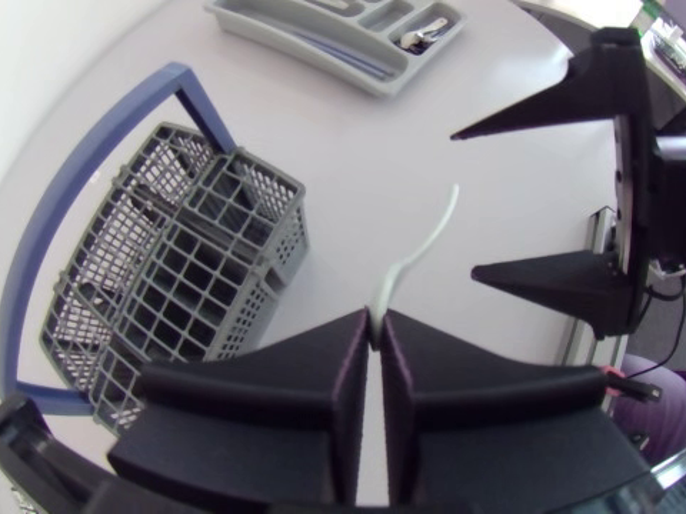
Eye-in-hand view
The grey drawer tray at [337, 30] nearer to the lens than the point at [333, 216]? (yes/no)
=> no
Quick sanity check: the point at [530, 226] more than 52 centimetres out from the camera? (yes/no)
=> no
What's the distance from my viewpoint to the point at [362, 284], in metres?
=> Maybe 0.315 metres.
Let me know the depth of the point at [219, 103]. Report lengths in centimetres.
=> That's 37.2 centimetres.
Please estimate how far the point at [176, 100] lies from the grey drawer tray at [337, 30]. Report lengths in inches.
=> ~9.9 inches
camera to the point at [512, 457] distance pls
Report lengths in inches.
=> Looks like 1.3 inches.
